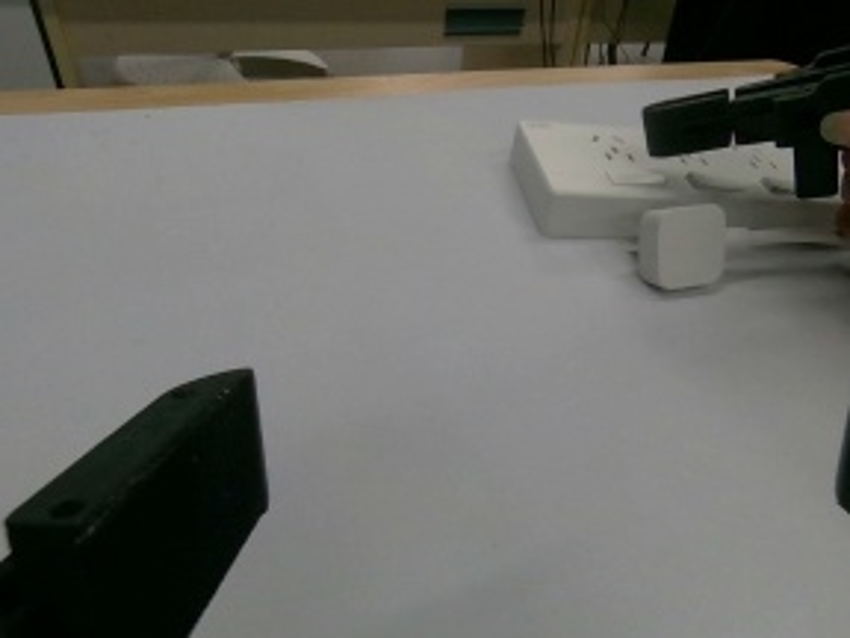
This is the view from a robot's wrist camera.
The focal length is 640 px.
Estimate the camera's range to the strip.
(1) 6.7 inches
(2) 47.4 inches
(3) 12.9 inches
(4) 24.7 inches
(3) 12.9 inches
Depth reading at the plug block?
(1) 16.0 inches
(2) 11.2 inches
(2) 11.2 inches
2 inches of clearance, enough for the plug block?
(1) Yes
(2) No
(1) Yes
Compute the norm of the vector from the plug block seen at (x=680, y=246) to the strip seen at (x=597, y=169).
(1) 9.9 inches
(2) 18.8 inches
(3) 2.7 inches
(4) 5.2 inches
(3) 2.7 inches
